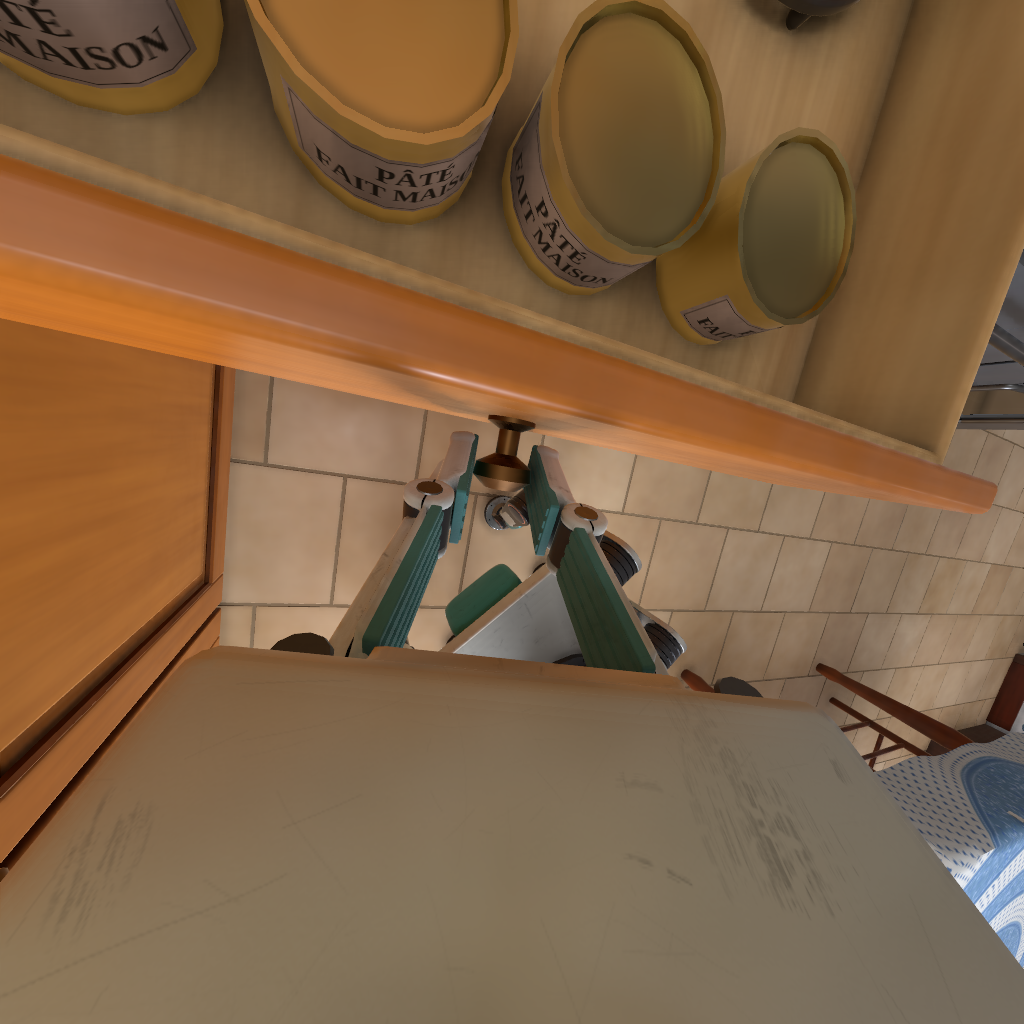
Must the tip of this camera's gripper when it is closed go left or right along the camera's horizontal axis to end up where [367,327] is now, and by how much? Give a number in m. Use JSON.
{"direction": "left", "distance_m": 0.029}

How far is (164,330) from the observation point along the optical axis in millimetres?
96

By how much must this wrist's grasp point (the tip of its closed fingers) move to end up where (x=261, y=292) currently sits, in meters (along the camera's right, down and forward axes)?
(-0.048, -0.030, -0.095)

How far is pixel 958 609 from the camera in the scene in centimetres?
221.9

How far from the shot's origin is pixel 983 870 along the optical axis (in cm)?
78.9

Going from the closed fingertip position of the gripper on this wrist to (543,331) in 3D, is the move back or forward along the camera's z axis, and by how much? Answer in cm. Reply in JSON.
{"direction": "back", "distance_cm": 5.6}

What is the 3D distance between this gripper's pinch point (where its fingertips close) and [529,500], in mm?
17

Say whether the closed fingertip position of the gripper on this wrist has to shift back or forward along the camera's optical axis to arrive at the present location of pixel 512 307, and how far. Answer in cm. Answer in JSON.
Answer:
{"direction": "back", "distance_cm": 6.0}

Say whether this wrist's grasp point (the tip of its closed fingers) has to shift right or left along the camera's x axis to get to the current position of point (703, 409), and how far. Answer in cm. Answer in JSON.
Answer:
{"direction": "right", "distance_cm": 6.9}

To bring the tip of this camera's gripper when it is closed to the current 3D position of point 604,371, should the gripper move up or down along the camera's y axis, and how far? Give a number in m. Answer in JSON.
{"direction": "up", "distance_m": 0.025}

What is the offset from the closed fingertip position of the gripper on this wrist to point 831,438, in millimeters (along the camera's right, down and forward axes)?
(135, -14, -21)

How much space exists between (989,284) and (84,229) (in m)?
0.369

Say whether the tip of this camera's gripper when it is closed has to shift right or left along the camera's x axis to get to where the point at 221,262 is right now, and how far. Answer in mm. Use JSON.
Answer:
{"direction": "left", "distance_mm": 53}

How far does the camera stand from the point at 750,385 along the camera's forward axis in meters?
0.269

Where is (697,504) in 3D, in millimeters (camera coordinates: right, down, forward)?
(652, -26, 1296)

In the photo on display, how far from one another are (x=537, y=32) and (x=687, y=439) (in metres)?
0.214

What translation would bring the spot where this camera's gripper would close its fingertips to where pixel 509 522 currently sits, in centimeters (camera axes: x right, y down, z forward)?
(-0.1, 4.0, 68.3)

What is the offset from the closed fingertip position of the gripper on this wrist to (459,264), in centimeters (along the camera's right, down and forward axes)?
(-2.2, -10.8, 1.4)

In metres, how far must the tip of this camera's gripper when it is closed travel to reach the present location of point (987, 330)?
0.278

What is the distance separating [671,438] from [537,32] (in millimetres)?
213
